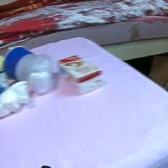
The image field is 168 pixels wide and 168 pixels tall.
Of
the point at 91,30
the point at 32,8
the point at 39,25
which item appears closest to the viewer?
the point at 39,25

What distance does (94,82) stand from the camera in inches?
12.92

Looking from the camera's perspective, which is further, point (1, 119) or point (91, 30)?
point (91, 30)

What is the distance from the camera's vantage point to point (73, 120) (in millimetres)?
273

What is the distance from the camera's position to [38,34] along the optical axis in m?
0.654

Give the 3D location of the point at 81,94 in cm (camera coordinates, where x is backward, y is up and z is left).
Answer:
(-32.7, -1.9, 0.4)

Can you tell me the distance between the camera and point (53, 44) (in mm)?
627

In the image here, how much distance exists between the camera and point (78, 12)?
72.1 cm

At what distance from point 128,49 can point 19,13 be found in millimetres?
943

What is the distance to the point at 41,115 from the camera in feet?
0.973

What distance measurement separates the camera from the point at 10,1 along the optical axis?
1.730 meters

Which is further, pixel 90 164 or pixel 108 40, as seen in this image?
pixel 108 40

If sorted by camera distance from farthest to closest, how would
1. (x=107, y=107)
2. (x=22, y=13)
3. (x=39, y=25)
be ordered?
(x=22, y=13) → (x=39, y=25) → (x=107, y=107)

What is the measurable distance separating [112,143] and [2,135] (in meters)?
0.183

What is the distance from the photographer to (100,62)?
1.444ft

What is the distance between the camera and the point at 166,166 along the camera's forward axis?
8.31 inches

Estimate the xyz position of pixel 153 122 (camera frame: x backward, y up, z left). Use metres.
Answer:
(-0.242, -0.055, -0.101)

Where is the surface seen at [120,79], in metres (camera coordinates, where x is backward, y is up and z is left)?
(-0.359, 0.010, -0.074)

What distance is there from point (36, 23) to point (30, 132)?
0.518 m

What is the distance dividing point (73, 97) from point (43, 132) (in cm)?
9.2

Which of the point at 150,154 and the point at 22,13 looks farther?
the point at 22,13

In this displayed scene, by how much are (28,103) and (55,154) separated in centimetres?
14.3

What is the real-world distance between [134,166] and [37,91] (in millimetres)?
230
